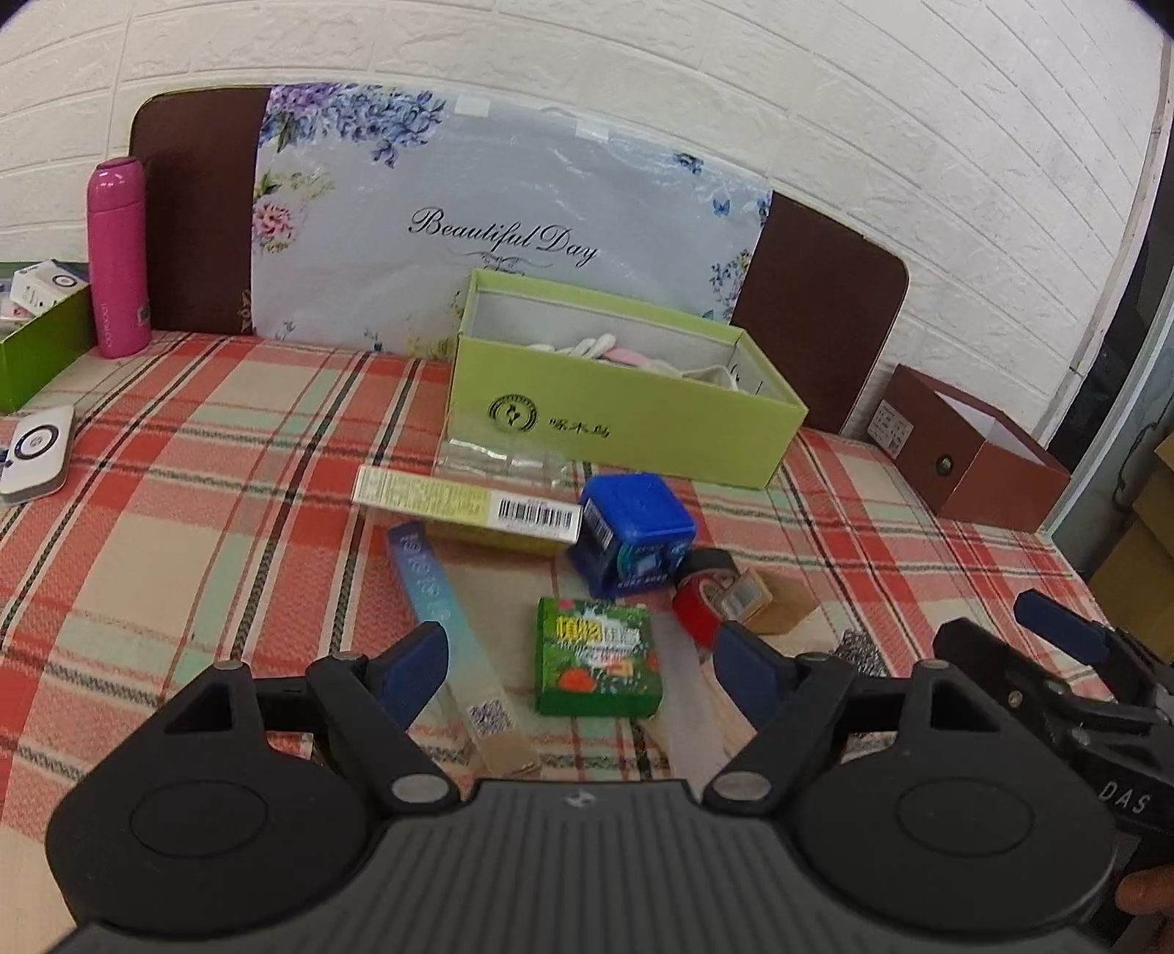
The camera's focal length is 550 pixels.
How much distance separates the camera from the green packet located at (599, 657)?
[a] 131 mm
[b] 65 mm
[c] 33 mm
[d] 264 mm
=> d
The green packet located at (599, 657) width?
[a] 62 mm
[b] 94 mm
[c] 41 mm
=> a
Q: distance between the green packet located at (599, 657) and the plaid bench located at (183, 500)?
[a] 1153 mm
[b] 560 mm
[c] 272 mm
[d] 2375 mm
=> c
